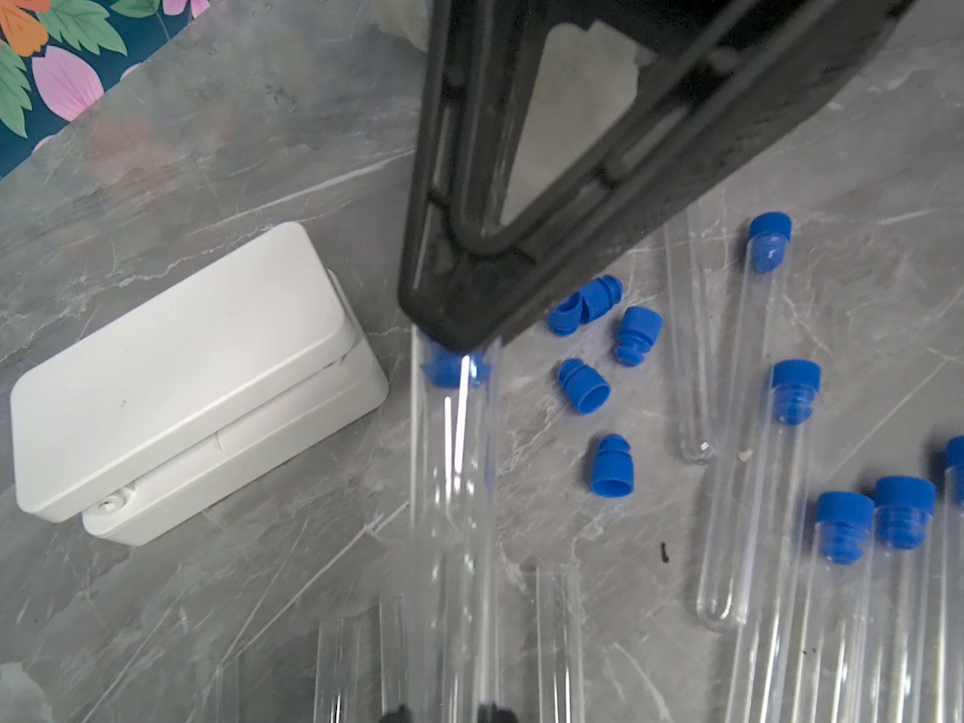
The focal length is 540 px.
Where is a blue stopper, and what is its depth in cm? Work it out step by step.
Position in the image: (614, 459)
Edge pixels: (612, 435), (612, 497)
Span in pixels = 497 − 435 = 62 px
Physical span ≈ 2.2 cm
Distance from the camera = focal length × physical span / span in pixels = 540 × 2.2 / 62 = 19.2 cm
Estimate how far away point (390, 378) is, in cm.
24.8
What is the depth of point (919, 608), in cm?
17.3
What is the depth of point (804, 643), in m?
0.176
